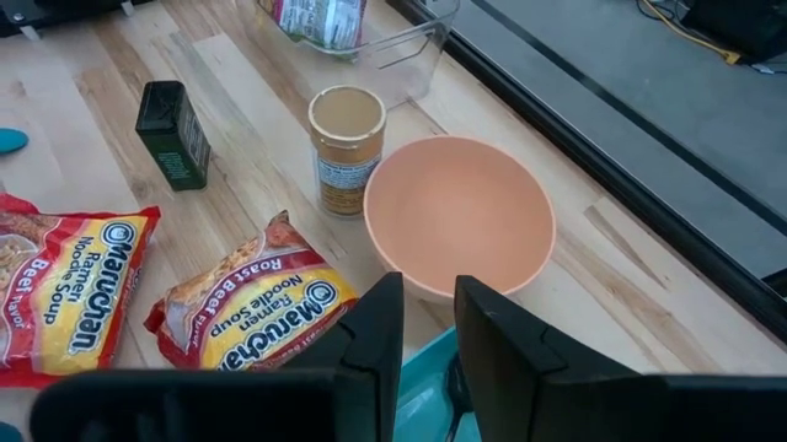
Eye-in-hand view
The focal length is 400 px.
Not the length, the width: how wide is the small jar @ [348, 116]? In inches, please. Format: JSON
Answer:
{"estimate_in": 2.0}
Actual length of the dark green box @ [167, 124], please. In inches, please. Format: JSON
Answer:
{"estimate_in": 3.8}
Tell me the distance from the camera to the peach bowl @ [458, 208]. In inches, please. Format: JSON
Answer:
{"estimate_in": 14.6}
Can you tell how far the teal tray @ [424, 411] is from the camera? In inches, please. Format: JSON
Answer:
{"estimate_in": 11.5}
